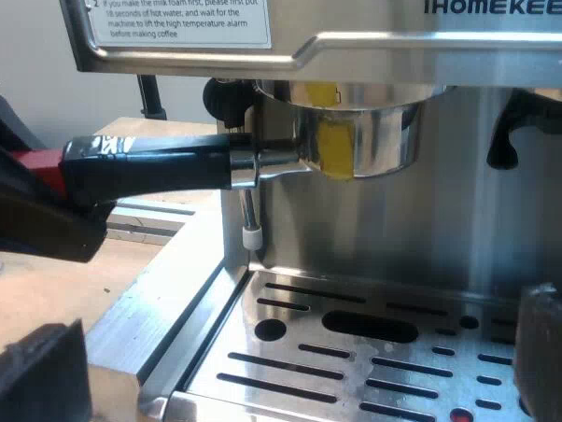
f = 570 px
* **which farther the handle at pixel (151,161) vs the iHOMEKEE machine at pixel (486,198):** the iHOMEKEE machine
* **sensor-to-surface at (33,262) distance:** 0.523 metres
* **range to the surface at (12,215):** 0.236 metres
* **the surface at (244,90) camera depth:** 0.323 metres
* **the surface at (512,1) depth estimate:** 0.168 metres
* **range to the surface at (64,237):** 0.249 metres
